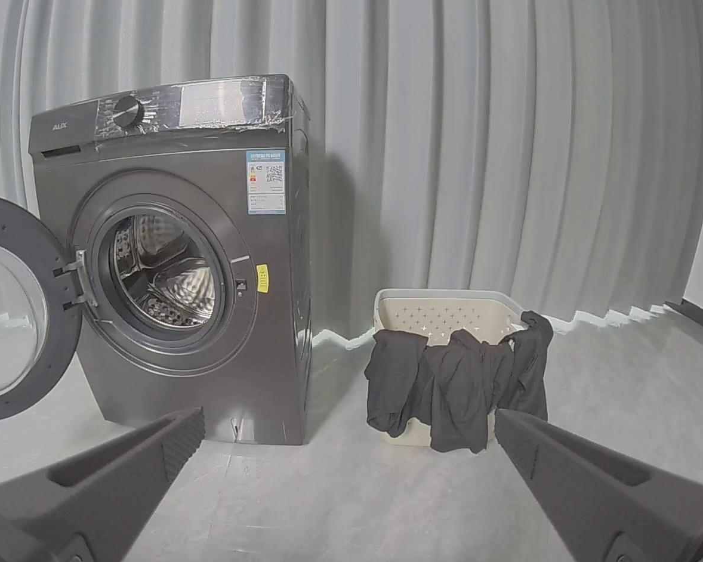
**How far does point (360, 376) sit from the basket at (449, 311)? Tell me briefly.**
Roughly 39.0 centimeters in a straight line.

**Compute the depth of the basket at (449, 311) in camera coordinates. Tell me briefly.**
88.9 centimeters, roughly.

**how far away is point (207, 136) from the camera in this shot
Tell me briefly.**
Somewhere near 46.8 centimeters.

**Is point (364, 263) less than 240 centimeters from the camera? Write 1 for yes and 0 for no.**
1

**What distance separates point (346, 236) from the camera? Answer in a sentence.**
That's 110.2 centimeters.

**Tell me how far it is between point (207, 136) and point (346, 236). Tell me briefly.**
Roughly 68.0 centimeters in a straight line.

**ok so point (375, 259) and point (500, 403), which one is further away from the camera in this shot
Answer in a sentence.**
It would be point (375, 259).

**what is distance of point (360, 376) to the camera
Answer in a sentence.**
It's 106.4 centimeters away.

